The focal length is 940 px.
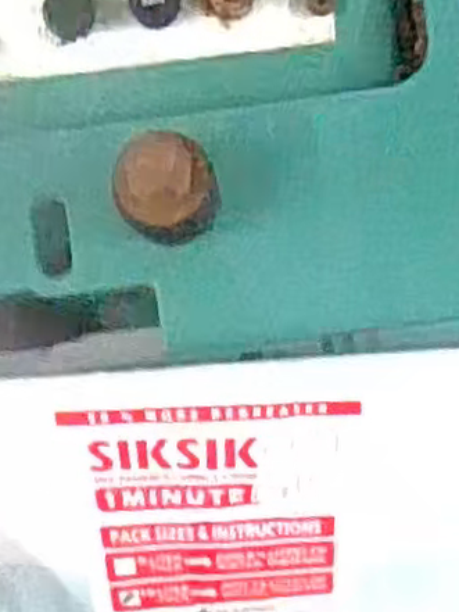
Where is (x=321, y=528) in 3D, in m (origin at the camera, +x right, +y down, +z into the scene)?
(0.032, 0.077, 0.320)

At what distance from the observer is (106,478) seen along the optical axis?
30.5cm

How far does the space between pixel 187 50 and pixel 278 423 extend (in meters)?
0.146

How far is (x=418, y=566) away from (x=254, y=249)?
128 millimetres

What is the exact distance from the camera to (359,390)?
0.952 ft

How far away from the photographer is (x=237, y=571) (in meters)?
0.327

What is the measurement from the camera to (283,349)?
323 mm

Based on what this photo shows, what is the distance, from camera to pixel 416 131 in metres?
0.329

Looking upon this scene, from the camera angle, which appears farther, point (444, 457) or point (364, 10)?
point (364, 10)

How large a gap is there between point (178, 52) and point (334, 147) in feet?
0.232

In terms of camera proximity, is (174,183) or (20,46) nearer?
(174,183)

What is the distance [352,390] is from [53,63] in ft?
0.545

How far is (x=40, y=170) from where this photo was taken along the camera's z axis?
32.9 centimetres

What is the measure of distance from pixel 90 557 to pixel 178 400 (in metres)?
0.075

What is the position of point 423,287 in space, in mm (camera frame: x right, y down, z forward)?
(66, -6, 323)

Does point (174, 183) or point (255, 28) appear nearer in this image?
point (174, 183)

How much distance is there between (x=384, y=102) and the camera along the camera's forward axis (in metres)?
0.333

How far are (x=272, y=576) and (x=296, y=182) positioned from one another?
0.455ft

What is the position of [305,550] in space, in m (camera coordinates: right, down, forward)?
(0.027, 0.087, 0.324)

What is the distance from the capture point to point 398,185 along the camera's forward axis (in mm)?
325

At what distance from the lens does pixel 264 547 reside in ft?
1.057
